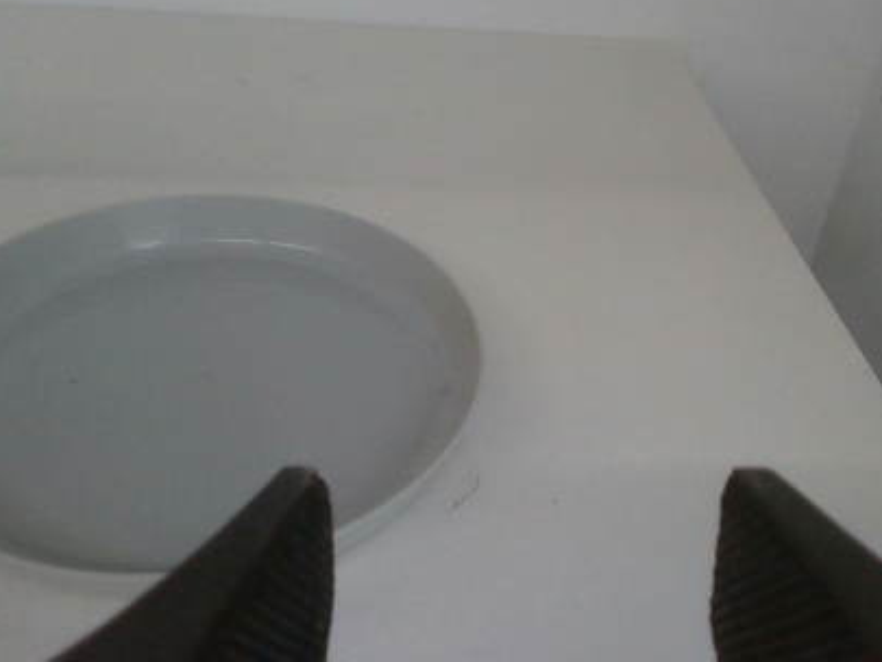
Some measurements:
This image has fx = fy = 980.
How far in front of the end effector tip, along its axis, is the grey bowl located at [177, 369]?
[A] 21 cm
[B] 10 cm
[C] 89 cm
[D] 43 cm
A
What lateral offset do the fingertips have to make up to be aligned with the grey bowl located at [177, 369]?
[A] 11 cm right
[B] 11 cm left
B
